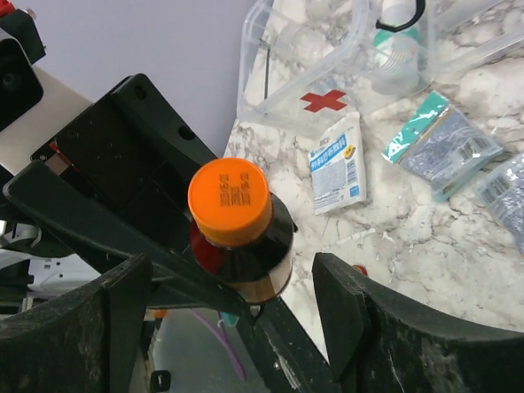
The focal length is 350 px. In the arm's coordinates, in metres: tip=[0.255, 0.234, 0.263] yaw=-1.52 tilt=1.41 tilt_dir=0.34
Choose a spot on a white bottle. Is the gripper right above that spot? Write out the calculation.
White bottle: pixel (397, 58)
Where the gripper would land: (232, 257)
Error right in the picture: about -0.020 m, after correcting for the viewing angle (in raw pixels, the point is right of the landing spot)
Error up in the picture: about 0.223 m
Picture right, in the arm's axes = (cos(yaw), sin(yaw)) = (cos(-1.52), sin(-1.52)) = (0.051, -0.999)
Picture up, in the arm's axes = (-sin(yaw), cos(yaw)) = (0.999, 0.051)
Move = error right * picture right + error up * picture up = -0.020 * (0.051, -0.999) + 0.223 * (0.999, 0.051) = (0.222, 0.031) m
Goal = tip + move = (0.255, 0.234) + (0.222, 0.031) = (0.477, 0.265) m
Distance to move = sqrt(0.222^2 + 0.031^2) = 0.224 m
Lined up (within 0.02 m)? 0.224 >= 0.02, so no
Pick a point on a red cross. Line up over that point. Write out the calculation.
Red cross: pixel (328, 101)
Where the gripper would land: (232, 257)
Error right in the picture: about -0.108 m, after correcting for the viewing angle (in raw pixels, the point is right of the landing spot)
Error up in the picture: about 0.231 m
Picture right, in the arm's axes = (cos(yaw), sin(yaw)) = (cos(-1.52), sin(-1.52)) = (0.051, -0.999)
Picture up, in the arm's axes = (-sin(yaw), cos(yaw)) = (0.999, 0.051)
Move = error right * picture right + error up * picture up = -0.108 * (0.051, -0.999) + 0.231 * (0.999, 0.051) = (0.225, 0.120) m
Goal = tip + move = (0.255, 0.234) + (0.225, 0.120) = (0.480, 0.354) m
Distance to move = sqrt(0.225^2 + 0.120^2) = 0.255 m
Lined up already (within 0.02 m)? 0.255 >= 0.02, so no
